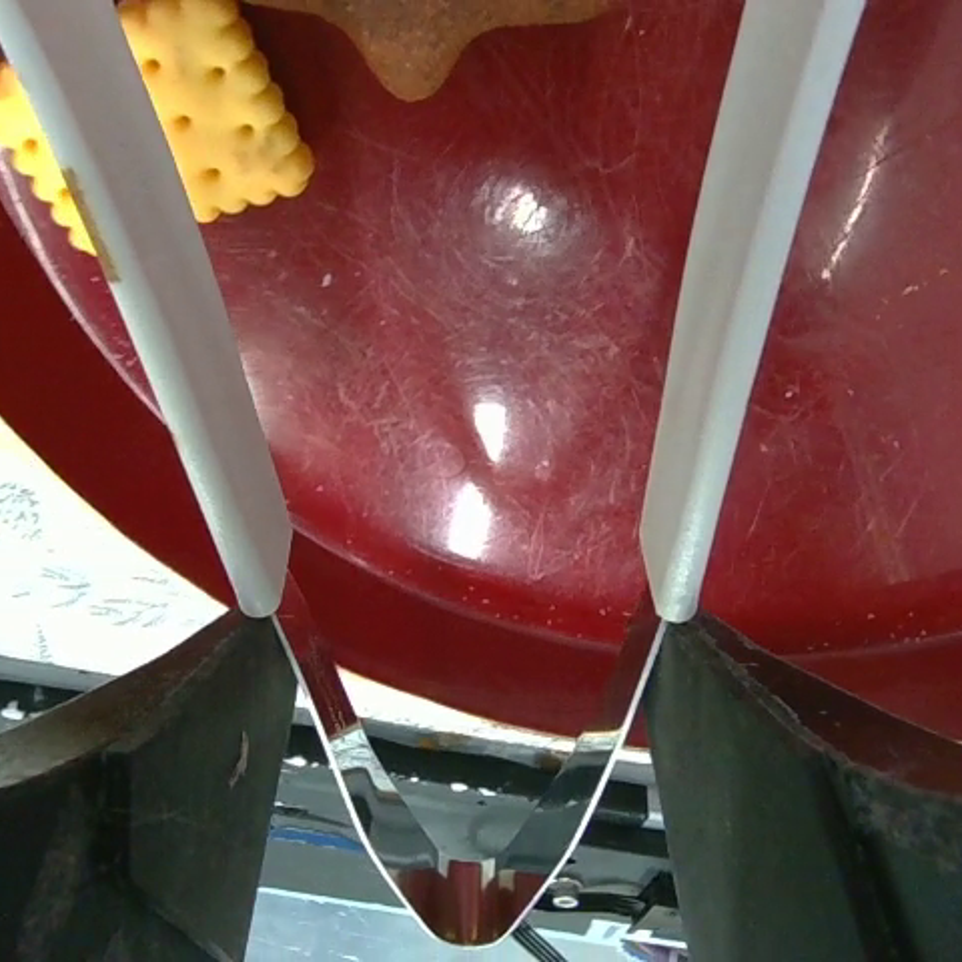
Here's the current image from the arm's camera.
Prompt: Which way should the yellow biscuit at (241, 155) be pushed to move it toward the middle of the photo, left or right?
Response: right

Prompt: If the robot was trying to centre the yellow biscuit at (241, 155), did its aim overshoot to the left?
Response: no

